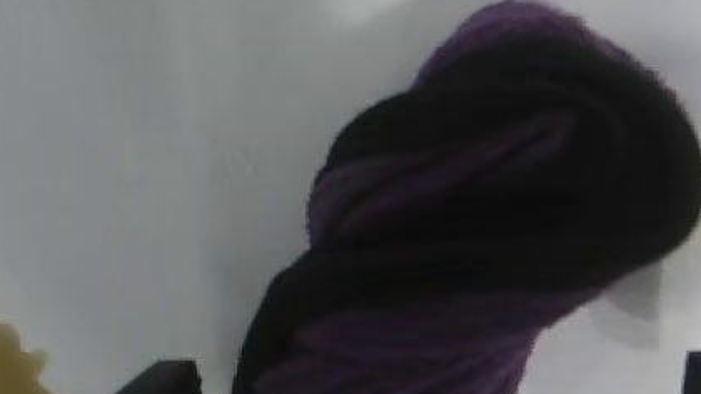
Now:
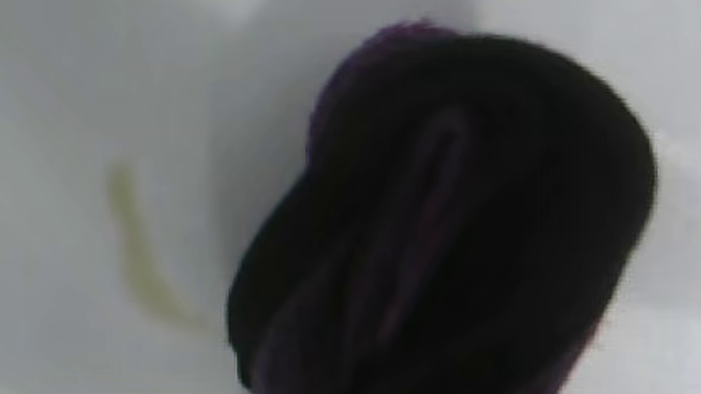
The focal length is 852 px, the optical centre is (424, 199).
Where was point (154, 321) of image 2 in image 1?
out of view
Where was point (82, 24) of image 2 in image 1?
out of view
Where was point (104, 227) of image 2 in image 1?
out of view
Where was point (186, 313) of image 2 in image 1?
out of view
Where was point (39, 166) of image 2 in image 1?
out of view
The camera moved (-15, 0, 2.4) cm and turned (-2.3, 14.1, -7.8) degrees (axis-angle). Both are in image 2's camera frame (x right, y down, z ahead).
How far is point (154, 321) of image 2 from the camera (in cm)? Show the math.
In image 1: out of view, so can't triangulate
Depth ≈ 13.7 cm
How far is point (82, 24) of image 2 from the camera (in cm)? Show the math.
In image 1: out of view, so can't triangulate
Depth ≈ 12.4 cm
